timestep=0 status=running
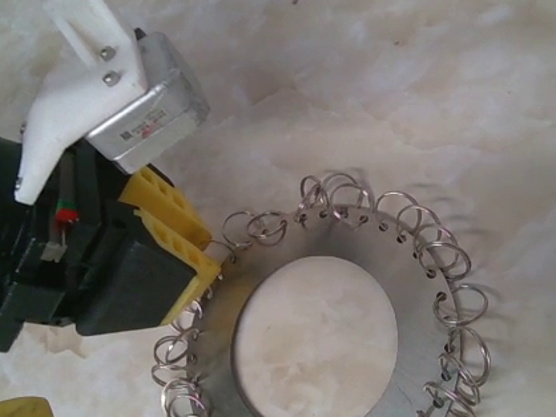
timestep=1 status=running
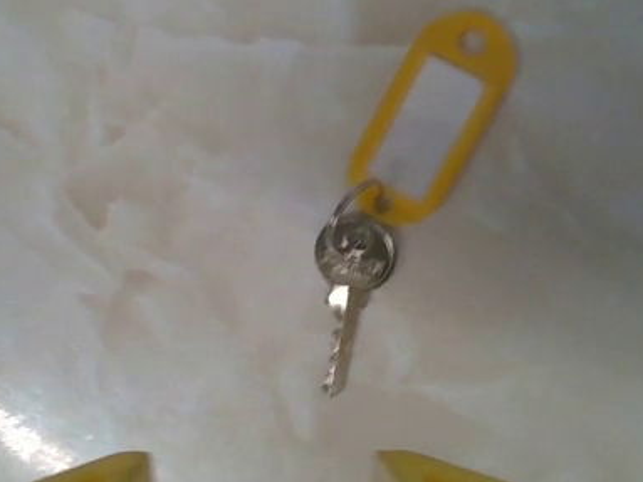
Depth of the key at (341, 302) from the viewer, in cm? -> 15.3 cm
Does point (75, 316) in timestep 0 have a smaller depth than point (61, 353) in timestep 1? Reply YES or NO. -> NO
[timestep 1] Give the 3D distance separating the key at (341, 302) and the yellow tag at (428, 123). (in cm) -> 4.5 cm
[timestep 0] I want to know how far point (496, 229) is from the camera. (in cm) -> 22.8 cm
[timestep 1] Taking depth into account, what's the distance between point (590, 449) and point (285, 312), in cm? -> 7.4 cm
